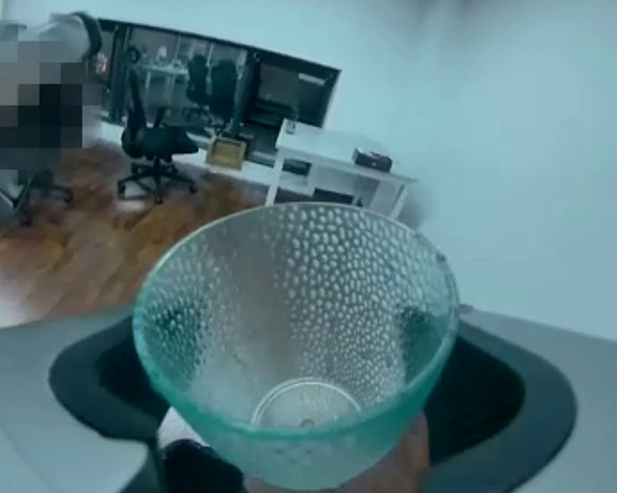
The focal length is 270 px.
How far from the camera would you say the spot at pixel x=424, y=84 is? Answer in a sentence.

The camera depth at the spot at pixel x=424, y=84 is 1.72 metres.

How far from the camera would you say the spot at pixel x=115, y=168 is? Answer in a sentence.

The camera depth at the spot at pixel x=115, y=168 is 1.94 metres.

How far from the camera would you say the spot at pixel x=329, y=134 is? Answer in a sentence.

The camera depth at the spot at pixel x=329, y=134 is 1.95 metres.

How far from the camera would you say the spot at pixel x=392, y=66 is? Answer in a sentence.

The camera depth at the spot at pixel x=392, y=66 is 1.86 metres.

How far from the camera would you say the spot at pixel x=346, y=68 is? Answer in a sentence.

The camera depth at the spot at pixel x=346, y=68 is 1.90 metres.

